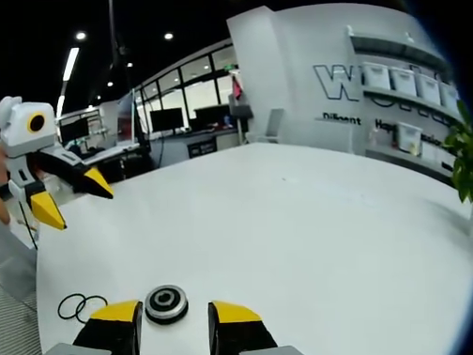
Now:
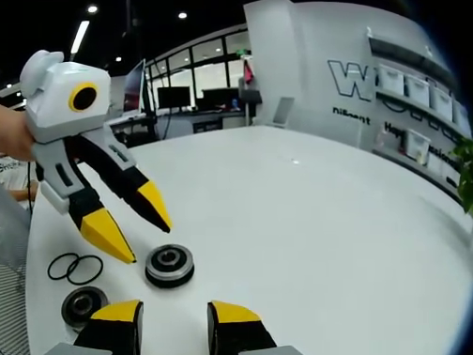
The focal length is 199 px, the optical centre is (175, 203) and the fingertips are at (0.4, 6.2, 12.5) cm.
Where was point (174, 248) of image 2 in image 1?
[169, 289]
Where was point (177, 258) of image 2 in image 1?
[172, 298]
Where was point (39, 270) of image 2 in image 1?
[49, 304]
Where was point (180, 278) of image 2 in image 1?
[176, 316]
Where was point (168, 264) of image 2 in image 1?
[164, 304]
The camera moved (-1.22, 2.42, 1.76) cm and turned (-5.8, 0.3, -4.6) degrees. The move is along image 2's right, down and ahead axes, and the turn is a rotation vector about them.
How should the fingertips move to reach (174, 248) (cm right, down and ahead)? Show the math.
Match in image 1: (169, 289)
Lens distortion: too large to triangulate
Depth by eye ≈ 18.0 cm
Right of the camera = (x - centre x) × depth / focal length = (174 - 175) × 18.0 / 199 = -0.1 cm
Down from the camera = (y - centre y) × depth / focal length = (248 - 203) × 18.0 / 199 = 4.1 cm
From the fingertips = (right, down, depth) - fingertips = (-0.1, 4.1, 18.0) - (0.4, 6.2, 12.5) = (-0.5, -2.1, 5.5) cm
Would closing now pinch that exact spot? no
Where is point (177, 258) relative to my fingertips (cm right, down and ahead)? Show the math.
Match in image 1: (172, 298)
Lens distortion: too large to triangulate
Depth by eye ≈ 16.6 cm
Right of the camera = (x - centre x) × depth / focal length = (177 - 175) × 16.6 / 199 = 0.2 cm
Down from the camera = (y - centre y) × depth / focal length = (258 - 203) × 16.6 / 199 = 4.6 cm
From the fingertips = (right, down, depth) - fingertips = (0.2, 4.6, 16.6) - (0.4, 6.2, 12.5) = (-0.2, -1.6, 4.1) cm
Would closing now pinch that exact spot? no
